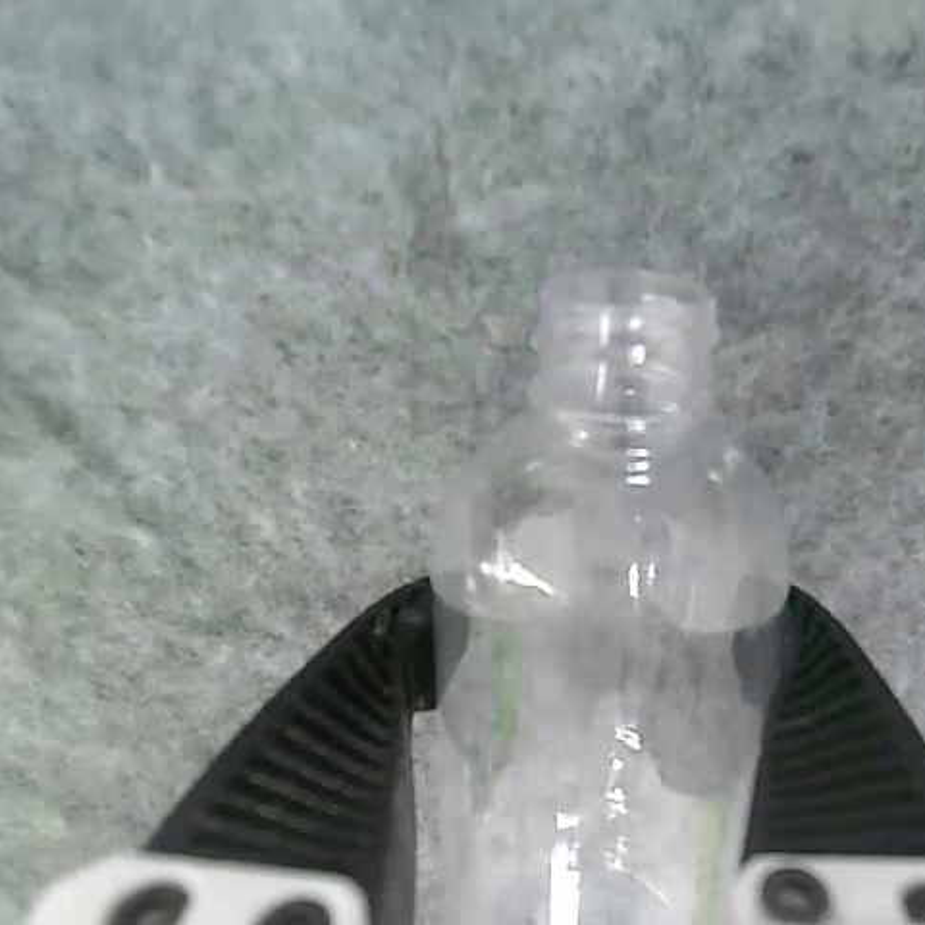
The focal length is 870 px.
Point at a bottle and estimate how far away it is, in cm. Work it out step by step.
Position in the image: (611, 544)
Edge pixels: (436, 597), (783, 597)
Size in pixels = 783 - 436 = 347 px
Physical size ≈ 4.7 cm
Distance from the camera = focal length × physical size / size in pixels = 870 × 4.7 / 347 = 11.8 cm
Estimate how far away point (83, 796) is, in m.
0.155
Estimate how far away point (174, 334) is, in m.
0.116
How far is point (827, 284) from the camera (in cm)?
10.9
